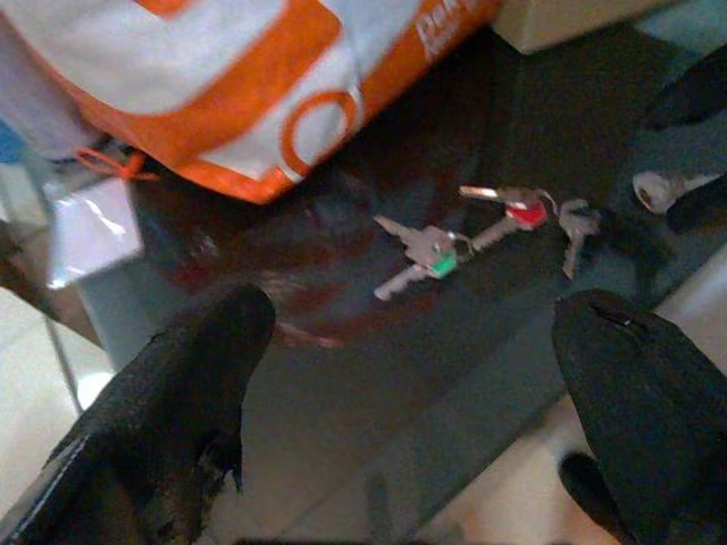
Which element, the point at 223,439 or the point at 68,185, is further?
the point at 68,185

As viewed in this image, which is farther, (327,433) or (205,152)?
(205,152)

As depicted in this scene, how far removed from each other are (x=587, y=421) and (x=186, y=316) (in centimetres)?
7.4

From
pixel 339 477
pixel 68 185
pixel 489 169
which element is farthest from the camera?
pixel 68 185

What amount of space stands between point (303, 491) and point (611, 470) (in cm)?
16.8

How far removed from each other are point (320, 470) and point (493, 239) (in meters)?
0.156

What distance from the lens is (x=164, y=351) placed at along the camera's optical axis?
0.068 m

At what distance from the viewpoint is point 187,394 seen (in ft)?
0.220

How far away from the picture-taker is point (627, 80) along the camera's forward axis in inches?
12.86

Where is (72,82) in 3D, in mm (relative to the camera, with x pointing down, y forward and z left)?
(-98, 235, 152)

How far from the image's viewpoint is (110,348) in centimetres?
26.8

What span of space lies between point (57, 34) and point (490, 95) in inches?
10.37

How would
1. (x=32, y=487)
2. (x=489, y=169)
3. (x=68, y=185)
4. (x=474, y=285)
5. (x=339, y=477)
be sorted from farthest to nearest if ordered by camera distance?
(x=68, y=185), (x=489, y=169), (x=474, y=285), (x=339, y=477), (x=32, y=487)

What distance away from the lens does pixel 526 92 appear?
33.2 cm

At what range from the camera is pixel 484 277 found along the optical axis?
0.845ft

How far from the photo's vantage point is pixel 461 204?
0.285 metres

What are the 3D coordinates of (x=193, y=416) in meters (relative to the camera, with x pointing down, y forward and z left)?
(0.021, 0.068, 0.026)

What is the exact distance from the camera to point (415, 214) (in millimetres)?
286

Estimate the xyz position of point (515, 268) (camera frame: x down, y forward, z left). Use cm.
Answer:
(-0.3, 25.8, -8.2)

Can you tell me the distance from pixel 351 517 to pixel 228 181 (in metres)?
0.200

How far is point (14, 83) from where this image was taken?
0.295 metres

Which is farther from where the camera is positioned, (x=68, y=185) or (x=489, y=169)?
(x=68, y=185)

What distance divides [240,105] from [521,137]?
183 mm
